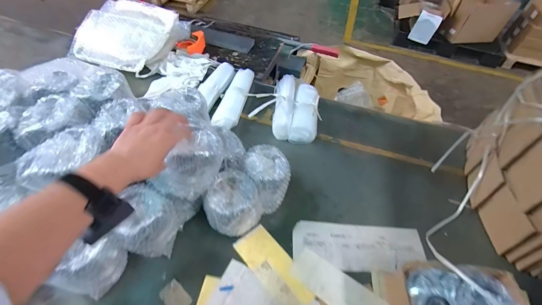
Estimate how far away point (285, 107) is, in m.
0.828
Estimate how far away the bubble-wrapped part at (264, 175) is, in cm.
65.5
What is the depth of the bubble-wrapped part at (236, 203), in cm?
59.4
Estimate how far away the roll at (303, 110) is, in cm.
86.1
